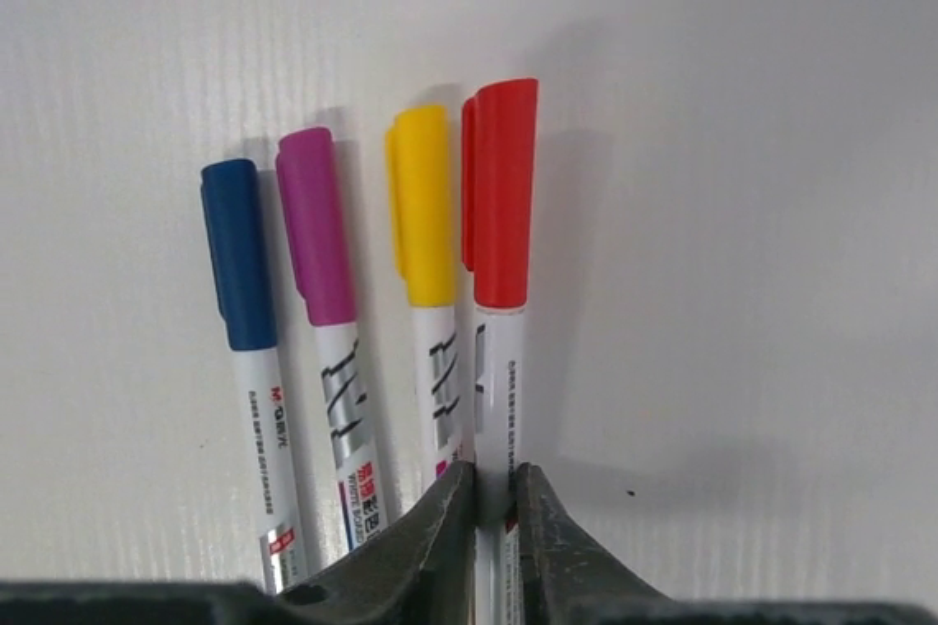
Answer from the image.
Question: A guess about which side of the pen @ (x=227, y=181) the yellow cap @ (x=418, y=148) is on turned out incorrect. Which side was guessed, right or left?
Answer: left

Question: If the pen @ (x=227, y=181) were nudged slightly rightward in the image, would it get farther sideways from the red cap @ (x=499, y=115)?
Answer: no

